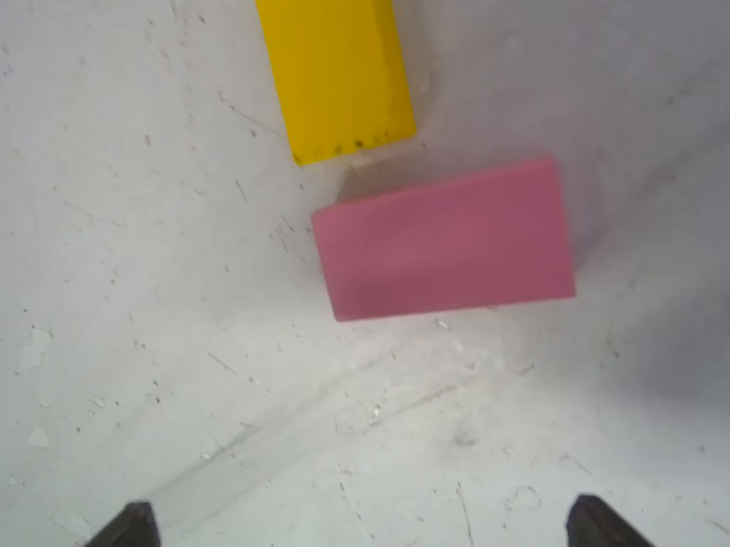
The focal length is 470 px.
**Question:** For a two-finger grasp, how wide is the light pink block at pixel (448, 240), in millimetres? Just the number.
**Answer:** 29

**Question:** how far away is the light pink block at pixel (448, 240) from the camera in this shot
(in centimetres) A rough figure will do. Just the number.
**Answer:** 11

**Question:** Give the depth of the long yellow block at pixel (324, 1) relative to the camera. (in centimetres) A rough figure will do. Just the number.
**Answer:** 11

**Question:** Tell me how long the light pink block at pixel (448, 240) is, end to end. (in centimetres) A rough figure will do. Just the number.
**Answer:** 6

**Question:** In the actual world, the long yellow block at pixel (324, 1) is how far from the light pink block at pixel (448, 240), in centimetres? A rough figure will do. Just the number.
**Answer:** 6

